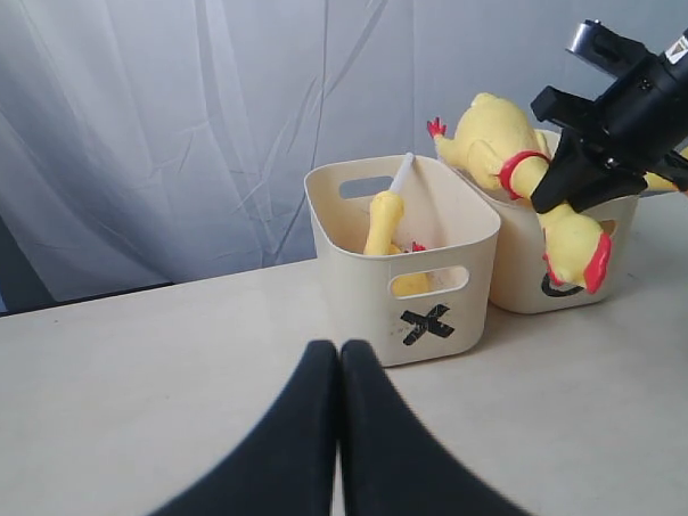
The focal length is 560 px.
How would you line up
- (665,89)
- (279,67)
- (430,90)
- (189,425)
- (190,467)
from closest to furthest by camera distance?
(665,89) < (190,467) < (189,425) < (279,67) < (430,90)

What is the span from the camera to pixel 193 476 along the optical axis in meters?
0.49

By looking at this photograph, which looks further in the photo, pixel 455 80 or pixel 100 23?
pixel 455 80

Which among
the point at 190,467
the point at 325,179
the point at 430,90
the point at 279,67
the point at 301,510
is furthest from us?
the point at 430,90

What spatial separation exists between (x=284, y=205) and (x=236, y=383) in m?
0.38

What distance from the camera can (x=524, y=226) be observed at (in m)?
0.59

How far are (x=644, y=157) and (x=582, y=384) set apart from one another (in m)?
0.25

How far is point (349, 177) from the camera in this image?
2.359 feet

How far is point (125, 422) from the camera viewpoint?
54.9 centimetres

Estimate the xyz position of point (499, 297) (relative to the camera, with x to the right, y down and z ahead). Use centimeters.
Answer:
(18.1, 4.6, 66.2)

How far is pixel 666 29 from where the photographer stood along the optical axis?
0.90 meters

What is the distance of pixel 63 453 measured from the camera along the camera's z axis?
52.0cm

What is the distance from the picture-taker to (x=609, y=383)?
1.862 feet

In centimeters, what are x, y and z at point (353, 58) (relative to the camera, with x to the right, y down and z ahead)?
(1.4, -28.6, 79.3)

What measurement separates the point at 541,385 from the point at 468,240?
175 mm

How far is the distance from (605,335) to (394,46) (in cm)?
47.4

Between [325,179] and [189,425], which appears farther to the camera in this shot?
[325,179]

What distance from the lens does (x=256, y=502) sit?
0.209 ft

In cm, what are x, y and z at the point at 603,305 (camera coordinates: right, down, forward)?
(30.5, 5.6, 67.6)

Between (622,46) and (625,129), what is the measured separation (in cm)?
6.2

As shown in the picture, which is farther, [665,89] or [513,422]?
[513,422]

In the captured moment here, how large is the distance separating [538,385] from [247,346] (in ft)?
1.01

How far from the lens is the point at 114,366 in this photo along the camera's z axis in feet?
2.03
